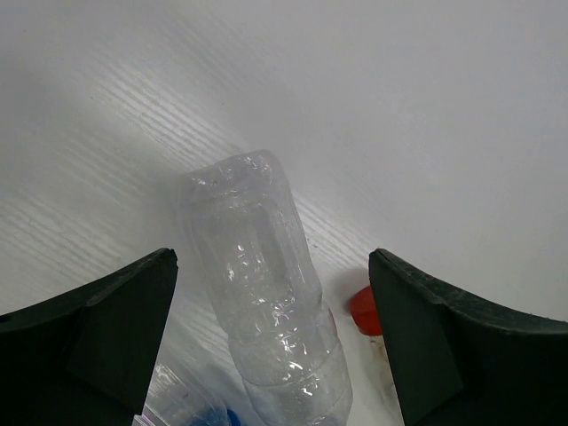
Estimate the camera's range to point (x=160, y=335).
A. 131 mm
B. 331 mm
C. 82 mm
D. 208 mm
A
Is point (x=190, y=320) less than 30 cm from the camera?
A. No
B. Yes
B
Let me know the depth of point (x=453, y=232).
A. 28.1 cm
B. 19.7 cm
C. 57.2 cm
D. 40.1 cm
A
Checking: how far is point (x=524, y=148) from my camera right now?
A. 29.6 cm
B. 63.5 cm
A
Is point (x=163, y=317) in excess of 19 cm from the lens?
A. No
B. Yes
A
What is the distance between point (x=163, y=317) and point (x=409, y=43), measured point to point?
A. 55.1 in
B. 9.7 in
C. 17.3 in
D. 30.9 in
B
